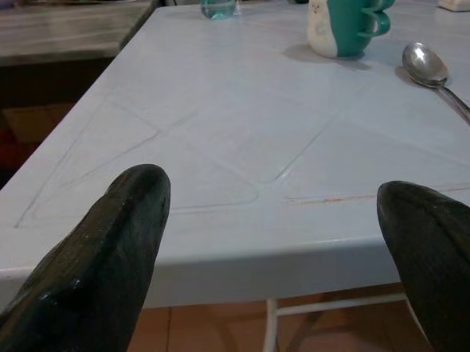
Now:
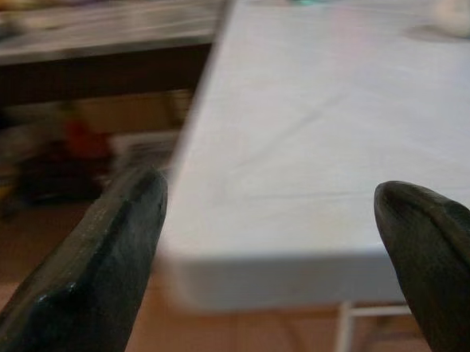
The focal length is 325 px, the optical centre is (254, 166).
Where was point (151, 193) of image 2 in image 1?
on the gripper
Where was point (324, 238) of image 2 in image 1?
hidden
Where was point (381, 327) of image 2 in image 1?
[309, 324]
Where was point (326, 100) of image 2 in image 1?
[171, 122]
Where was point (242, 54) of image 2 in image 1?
[125, 72]
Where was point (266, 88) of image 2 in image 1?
[125, 109]
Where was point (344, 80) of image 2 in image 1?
[200, 101]
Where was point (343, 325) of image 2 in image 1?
[269, 325]
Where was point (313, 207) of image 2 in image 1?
hidden
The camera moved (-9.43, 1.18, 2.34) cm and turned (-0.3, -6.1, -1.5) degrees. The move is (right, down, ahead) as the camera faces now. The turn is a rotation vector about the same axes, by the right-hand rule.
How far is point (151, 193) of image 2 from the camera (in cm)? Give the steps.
In image 1: it moves with the camera, so can't triangulate
Estimated depth ~ 8.5 cm
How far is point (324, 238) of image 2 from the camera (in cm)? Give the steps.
In image 1: hidden, so can't triangulate
Estimated depth ~ 13.8 cm
